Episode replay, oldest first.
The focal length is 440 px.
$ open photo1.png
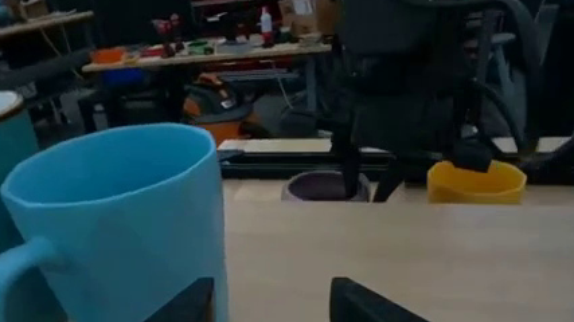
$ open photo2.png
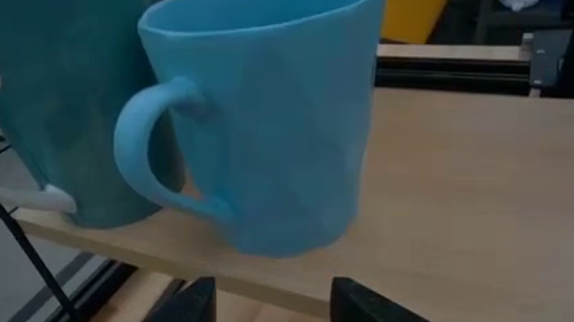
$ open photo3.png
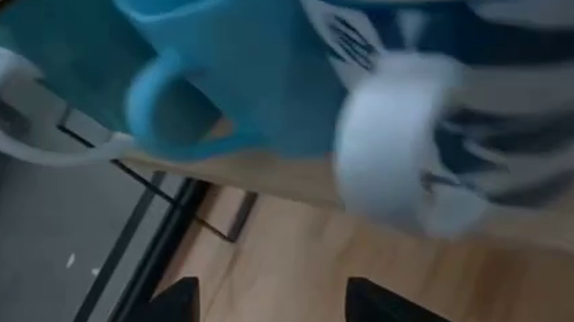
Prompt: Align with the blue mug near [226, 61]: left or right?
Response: left

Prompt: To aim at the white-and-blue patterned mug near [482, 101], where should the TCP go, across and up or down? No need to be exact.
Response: 4 cm right, 5 cm up

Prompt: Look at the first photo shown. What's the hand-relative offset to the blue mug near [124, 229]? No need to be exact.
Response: 5 cm left, 0 cm up, 5 cm forward

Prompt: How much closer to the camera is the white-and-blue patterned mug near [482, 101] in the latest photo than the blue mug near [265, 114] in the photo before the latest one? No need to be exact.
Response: 5 cm

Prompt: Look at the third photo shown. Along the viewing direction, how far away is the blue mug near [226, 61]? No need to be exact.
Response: approx. 14 cm

